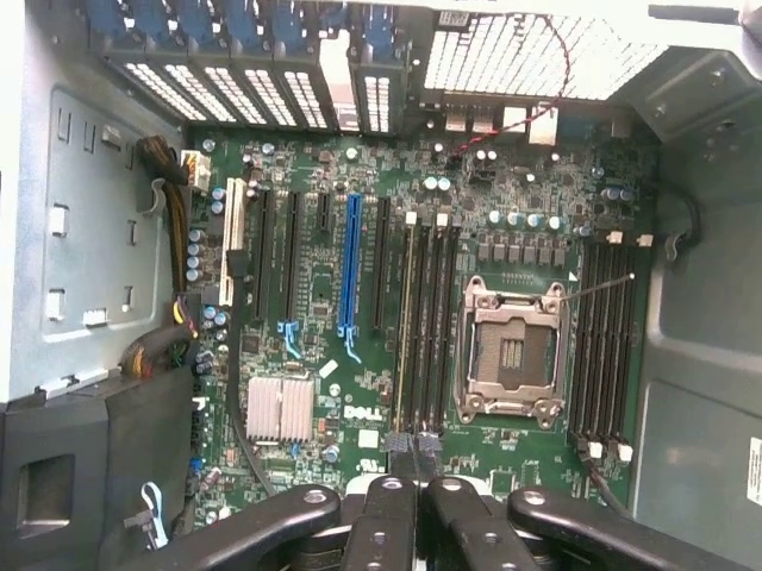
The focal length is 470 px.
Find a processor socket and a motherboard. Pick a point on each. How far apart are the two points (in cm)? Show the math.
Processor socket: at (512, 333), depth: about 32.4 cm
Motherboard: at (422, 267), depth: about 32.5 cm
Difference across the image: about 7.8 cm
Depth difference = 32.5 - 32.4 = 0.1 cm
Straight-line distance = sqrt(difference across the image^2 + depth difference^2) = sqrt(7.8^2 + 0.1^2) = 7.8 cm
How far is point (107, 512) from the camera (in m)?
0.22
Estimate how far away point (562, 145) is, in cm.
32.3
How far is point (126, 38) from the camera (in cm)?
21.6
